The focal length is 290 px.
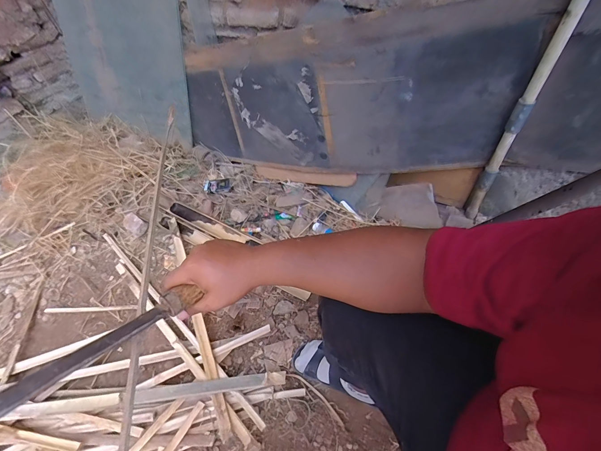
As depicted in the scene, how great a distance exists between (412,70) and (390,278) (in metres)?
0.667

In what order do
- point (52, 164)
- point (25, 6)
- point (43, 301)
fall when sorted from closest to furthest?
point (43, 301)
point (52, 164)
point (25, 6)

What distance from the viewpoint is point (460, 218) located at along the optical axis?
1045mm

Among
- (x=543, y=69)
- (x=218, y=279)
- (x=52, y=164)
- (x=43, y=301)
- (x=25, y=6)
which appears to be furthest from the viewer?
(x=25, y=6)

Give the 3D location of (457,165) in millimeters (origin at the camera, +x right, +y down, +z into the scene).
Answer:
(498, -190, 914)

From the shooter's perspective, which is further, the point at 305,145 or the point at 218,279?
the point at 305,145

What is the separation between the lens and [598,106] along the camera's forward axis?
29.80 inches

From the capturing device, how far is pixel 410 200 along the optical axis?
1.008 metres

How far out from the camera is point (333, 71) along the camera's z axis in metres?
0.811

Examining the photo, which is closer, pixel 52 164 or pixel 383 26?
pixel 383 26

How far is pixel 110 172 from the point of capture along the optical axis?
1255mm

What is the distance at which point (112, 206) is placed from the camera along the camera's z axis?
1195 millimetres

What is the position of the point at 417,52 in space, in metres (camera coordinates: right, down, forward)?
(0.311, -0.459, 0.765)

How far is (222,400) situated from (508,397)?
64.4 centimetres

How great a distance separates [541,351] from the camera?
24.2cm

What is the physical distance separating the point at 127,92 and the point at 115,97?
0.082m

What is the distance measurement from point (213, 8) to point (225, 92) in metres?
0.284

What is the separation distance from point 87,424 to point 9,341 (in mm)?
455

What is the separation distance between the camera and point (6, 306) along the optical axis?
39.10 inches

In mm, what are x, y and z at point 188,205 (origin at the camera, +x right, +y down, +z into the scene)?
(-436, -78, 1130)

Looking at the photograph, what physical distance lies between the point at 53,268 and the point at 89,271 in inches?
5.45

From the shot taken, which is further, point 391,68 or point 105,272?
point 105,272

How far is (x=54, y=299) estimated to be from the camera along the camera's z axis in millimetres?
996
